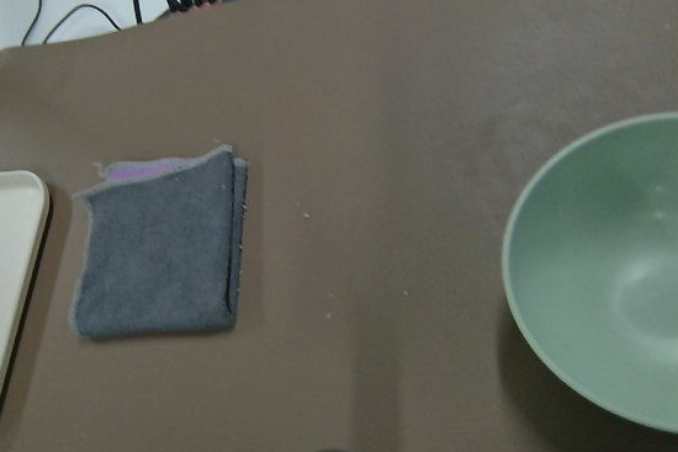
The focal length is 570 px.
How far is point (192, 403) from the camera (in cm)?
35.1
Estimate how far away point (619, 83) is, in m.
0.313
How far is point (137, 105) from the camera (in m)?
0.453
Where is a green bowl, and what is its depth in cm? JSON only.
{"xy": [592, 232], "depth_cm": 28.1}
